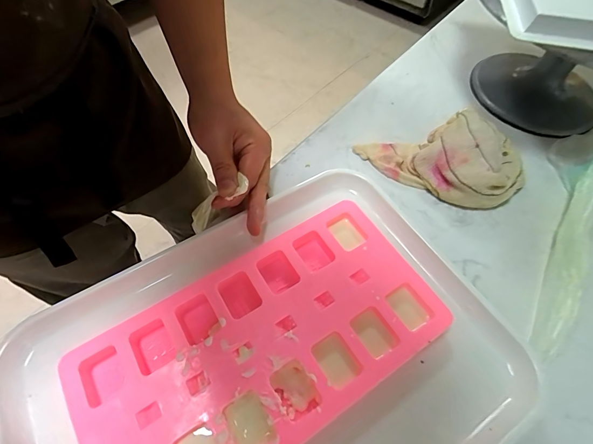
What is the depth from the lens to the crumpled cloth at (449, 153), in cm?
38.4
